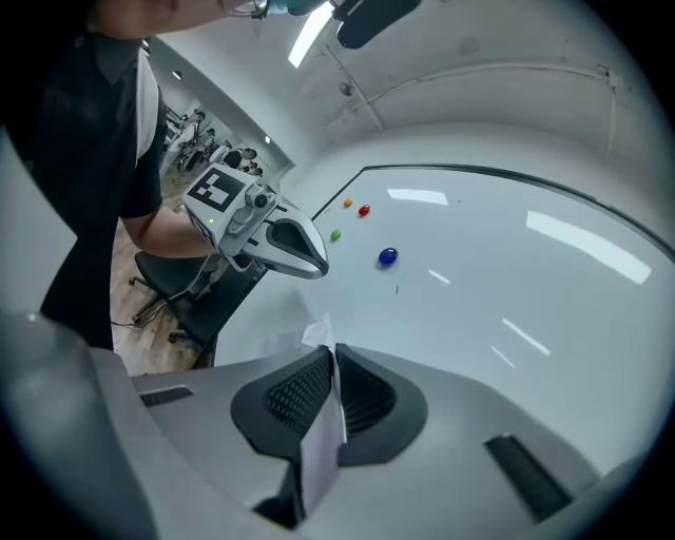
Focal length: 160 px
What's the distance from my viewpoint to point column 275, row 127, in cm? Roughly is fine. 236cm
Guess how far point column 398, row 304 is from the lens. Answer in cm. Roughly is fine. 19cm
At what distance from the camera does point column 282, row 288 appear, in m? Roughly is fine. 0.44m
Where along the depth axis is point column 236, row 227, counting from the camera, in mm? 169mm
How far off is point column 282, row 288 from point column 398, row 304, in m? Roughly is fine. 0.34m
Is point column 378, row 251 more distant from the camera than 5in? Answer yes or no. yes
